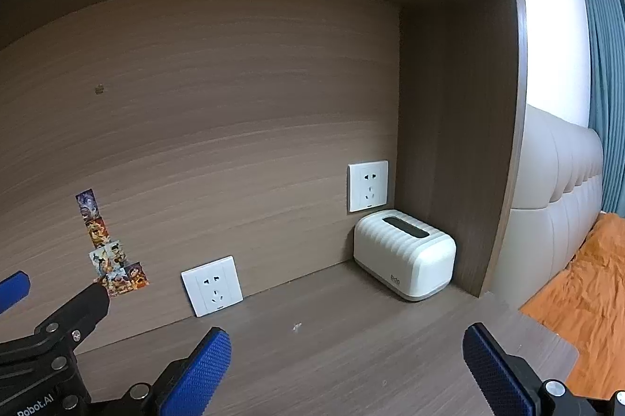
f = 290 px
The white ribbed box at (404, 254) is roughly 13 cm across.
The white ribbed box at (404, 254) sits 43 cm from the camera.
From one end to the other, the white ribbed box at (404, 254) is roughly 19 cm.
